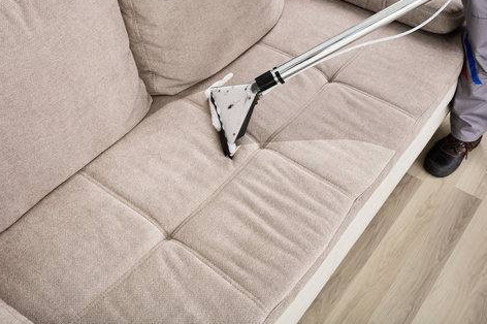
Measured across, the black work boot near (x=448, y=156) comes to twelve centimetres.
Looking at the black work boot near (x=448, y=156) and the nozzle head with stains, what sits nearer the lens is the nozzle head with stains.
